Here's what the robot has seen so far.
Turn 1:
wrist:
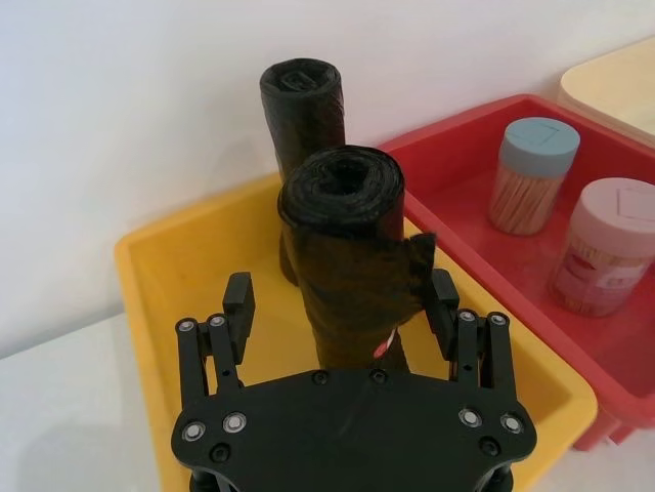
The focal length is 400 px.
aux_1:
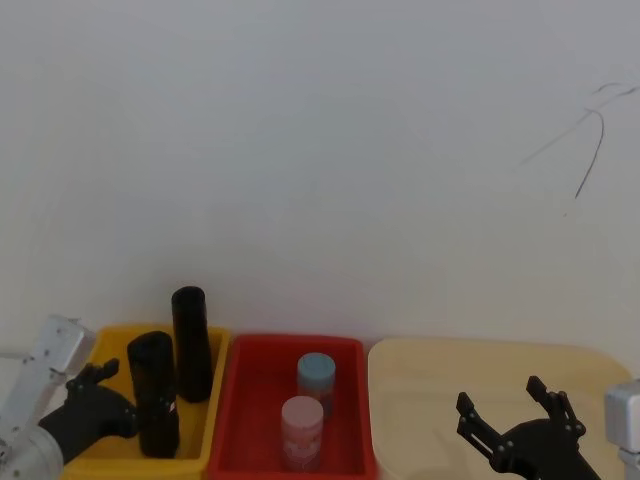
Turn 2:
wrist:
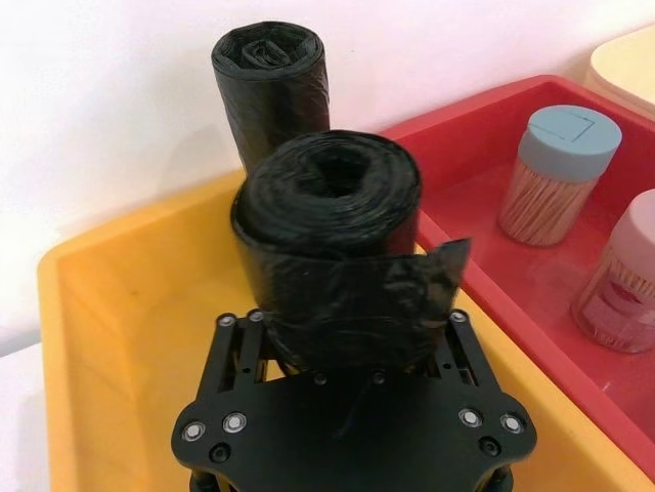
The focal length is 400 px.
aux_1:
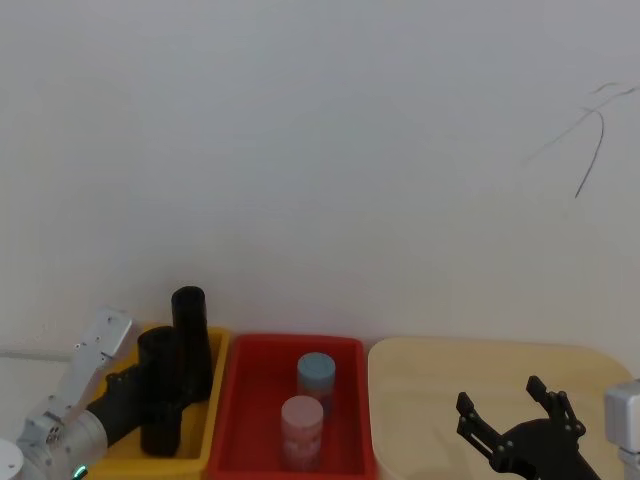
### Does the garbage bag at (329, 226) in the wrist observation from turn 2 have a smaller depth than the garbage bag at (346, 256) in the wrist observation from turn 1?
Yes.

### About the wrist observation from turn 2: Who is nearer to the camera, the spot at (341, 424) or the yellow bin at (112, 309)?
The spot at (341, 424).

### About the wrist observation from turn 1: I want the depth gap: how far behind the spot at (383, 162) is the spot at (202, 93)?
116 mm.

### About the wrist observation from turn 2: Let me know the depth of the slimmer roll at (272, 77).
140 mm.

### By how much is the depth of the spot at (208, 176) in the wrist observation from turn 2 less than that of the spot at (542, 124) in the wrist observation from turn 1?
45 mm.

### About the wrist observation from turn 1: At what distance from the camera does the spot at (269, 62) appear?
264 mm.

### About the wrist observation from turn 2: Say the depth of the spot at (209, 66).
210 mm.

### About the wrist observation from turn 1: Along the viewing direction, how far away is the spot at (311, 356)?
277 mm.

